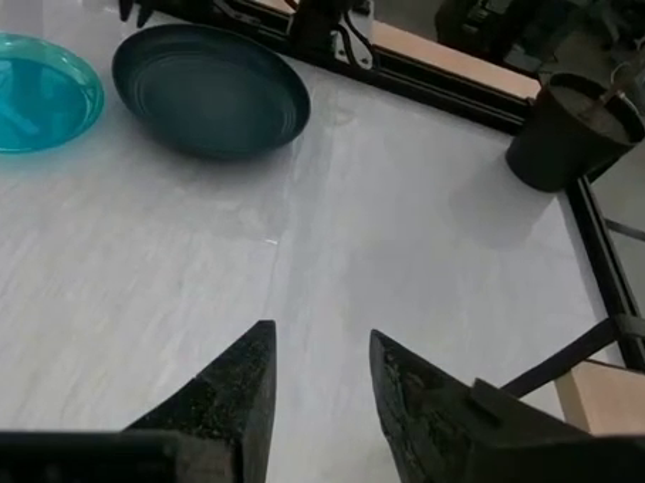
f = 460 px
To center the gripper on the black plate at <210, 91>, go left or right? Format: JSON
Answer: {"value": "left"}
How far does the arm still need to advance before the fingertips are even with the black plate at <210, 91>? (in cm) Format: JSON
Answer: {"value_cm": 41.5}
